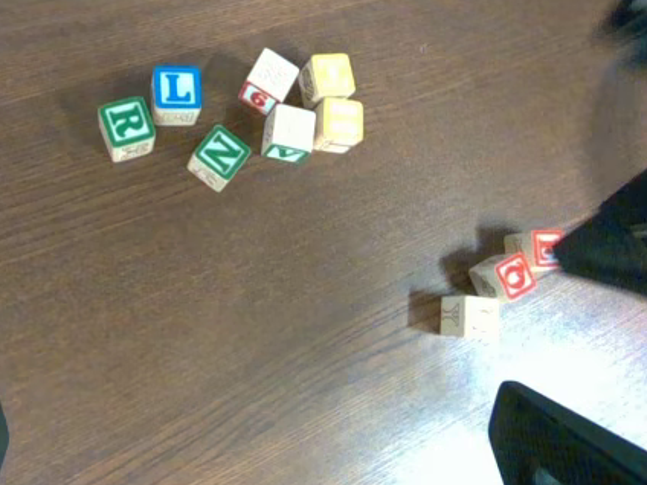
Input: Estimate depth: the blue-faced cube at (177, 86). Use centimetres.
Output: Around 33.3 centimetres.
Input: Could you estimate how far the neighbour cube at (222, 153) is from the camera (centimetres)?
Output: Around 33.4 centimetres.
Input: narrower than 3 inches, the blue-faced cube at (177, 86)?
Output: Yes.
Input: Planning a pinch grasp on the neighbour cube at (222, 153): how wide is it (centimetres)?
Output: Around 2.9 centimetres.
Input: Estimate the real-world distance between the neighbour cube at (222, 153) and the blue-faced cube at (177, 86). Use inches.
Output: Around 2.1 inches.
